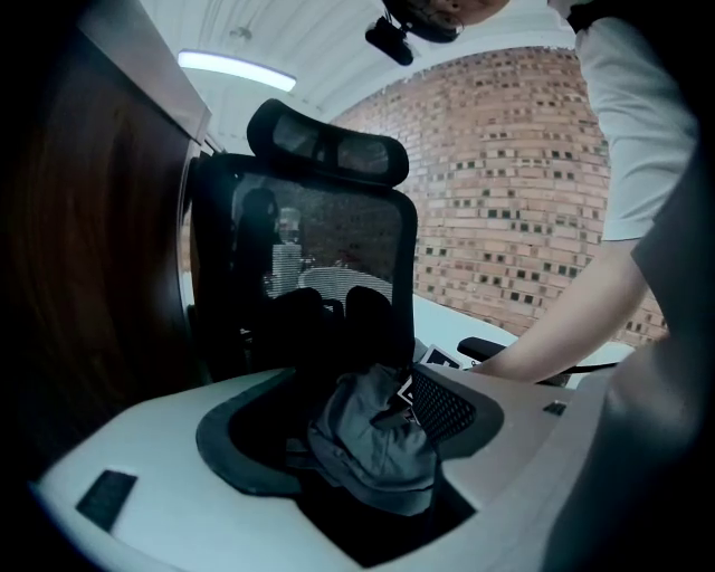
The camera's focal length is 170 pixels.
### Depth of the surface at x=289, y=196 from the viewer in cm?
29.8 cm.

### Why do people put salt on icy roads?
Salt lowers the freezing point of water, which helps the ice melt.

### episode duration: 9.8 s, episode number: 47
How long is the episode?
9.8 seconds

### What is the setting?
It's an indoor room with a brick-patterned wall and a white ceiling.

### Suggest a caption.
A person reaches down beside a mesh-backed office chair.

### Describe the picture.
A wide-angle view shows a black mesh chair with a headrest, dark crumpled fabric in front of it, and a person in a light short-sleeved top reaching in from the right.

